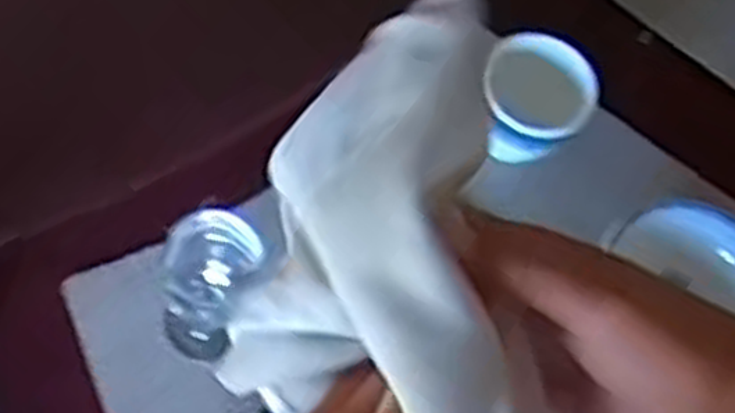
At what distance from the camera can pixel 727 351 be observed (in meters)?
0.376

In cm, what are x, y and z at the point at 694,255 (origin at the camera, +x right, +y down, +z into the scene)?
(20.1, 2.9, 70.7)

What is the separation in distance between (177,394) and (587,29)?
0.422 meters

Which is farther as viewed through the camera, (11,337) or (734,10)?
(734,10)

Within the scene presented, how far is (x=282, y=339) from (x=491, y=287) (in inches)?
3.46

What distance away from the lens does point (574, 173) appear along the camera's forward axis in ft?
2.438

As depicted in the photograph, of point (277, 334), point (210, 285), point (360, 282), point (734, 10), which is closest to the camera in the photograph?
point (360, 282)

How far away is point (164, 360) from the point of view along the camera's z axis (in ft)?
2.167

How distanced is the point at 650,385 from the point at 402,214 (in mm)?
104

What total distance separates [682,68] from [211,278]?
1.301ft

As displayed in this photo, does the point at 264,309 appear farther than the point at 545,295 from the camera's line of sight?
Yes

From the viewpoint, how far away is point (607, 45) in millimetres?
829

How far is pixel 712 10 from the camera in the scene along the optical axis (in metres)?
0.870

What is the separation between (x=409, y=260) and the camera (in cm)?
33.4

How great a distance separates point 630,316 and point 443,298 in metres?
0.063

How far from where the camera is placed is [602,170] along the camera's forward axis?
742 millimetres

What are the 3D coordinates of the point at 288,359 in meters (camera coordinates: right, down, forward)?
(-0.030, 0.056, 0.398)

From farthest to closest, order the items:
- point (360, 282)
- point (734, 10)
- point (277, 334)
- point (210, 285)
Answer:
point (734, 10) > point (210, 285) > point (277, 334) > point (360, 282)

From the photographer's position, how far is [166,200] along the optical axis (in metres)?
0.673

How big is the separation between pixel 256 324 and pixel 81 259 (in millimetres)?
312

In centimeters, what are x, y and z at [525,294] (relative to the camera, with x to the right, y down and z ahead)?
(4.9, 2.7, 35.2)

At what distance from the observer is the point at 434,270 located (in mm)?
333
